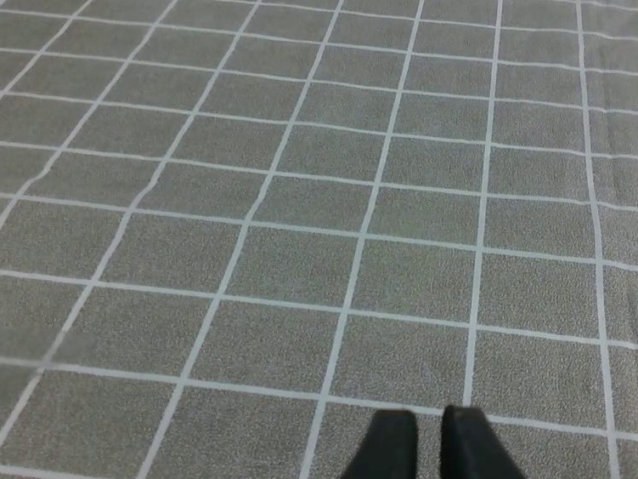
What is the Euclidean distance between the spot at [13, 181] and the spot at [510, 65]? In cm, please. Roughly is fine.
26 cm
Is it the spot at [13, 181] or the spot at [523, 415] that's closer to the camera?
the spot at [523, 415]
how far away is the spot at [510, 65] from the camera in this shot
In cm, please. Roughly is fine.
42 cm
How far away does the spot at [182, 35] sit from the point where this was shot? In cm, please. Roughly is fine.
44 cm
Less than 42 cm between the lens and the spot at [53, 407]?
yes
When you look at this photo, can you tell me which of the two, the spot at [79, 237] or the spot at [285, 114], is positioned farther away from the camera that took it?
the spot at [285, 114]
